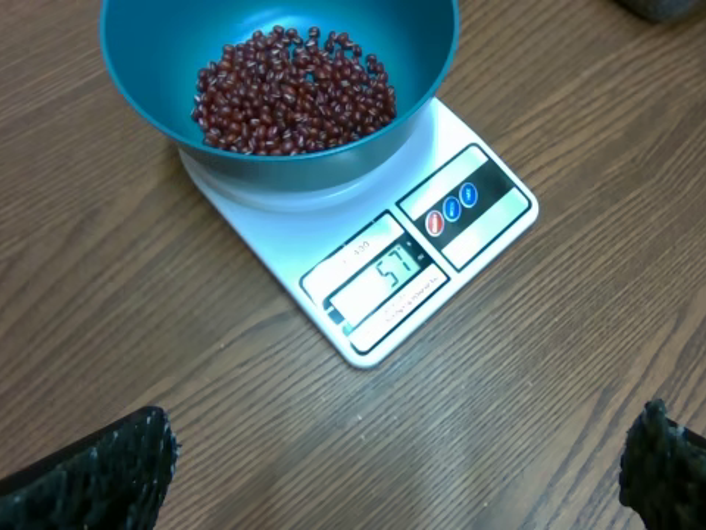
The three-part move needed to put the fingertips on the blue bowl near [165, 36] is 132 millimetres left, 71 millimetres up and 215 millimetres forward.
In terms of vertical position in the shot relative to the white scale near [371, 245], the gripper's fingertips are further down.
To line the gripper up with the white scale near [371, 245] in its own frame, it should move 21 millimetres left and 38 millimetres down.
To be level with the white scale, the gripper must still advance 181 millimetres.
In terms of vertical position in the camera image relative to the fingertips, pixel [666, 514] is further down.
